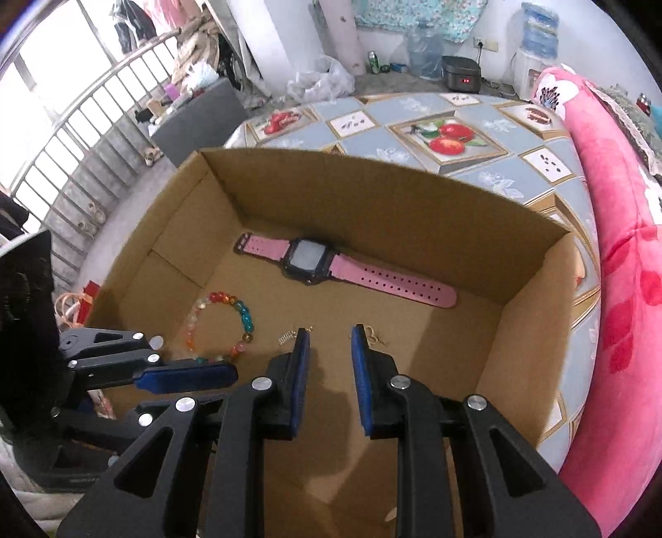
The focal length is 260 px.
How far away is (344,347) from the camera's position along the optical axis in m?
0.20

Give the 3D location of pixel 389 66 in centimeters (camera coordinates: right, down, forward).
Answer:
(45.4, -155.3, 139.4)

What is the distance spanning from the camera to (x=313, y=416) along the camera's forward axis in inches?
7.27

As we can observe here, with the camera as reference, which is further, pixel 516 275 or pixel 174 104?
pixel 174 104

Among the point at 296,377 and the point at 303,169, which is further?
the point at 303,169

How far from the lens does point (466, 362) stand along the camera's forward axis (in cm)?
17.2

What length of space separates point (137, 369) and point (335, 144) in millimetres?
346

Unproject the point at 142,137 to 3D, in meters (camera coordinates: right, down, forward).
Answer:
(-1.747, -1.276, 1.642)

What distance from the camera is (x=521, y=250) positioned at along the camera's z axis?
118 millimetres

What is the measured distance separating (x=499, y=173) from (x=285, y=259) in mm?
270

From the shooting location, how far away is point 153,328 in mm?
212

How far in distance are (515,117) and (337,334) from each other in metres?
0.43

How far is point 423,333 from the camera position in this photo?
0.19 metres

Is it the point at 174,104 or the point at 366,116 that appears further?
the point at 174,104

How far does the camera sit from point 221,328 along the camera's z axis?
24.3cm

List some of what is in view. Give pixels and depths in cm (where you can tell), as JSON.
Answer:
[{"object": "gold butterfly earring", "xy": [372, 335]}, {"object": "pink watch", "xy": [308, 261], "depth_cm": 23.1}, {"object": "pink bed", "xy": [621, 248]}, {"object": "open cardboard box", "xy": [372, 199], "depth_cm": 16.1}, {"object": "fruit-patterned cloth", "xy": [447, 137], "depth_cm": 28.7}, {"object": "coloured bead bracelet", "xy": [219, 323]}]

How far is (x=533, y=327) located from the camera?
0.10 meters

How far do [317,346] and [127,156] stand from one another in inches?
101.92
